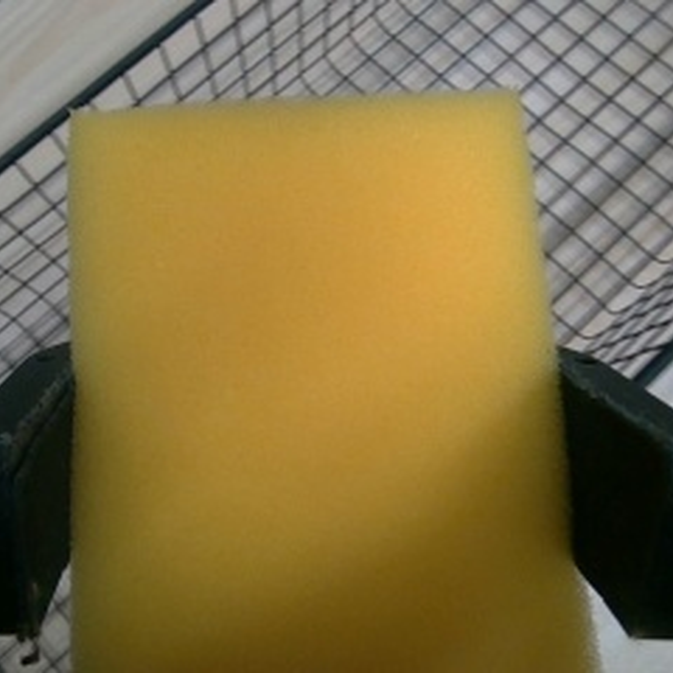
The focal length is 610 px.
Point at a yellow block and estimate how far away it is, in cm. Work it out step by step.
Position in the image: (321, 469)
Edge pixels: (80, 385), (554, 382)
Size in pixels = √((554 − 80)² + (385 − 382)²) = 474 px
Actual size ≈ 6.3 cm
Distance = focal length × actual size ÷ size in pixels = 610 × 6.3 ÷ 474 = 8.1 cm
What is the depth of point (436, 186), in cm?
8.3
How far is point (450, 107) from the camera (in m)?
0.084
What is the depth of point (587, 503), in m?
0.077
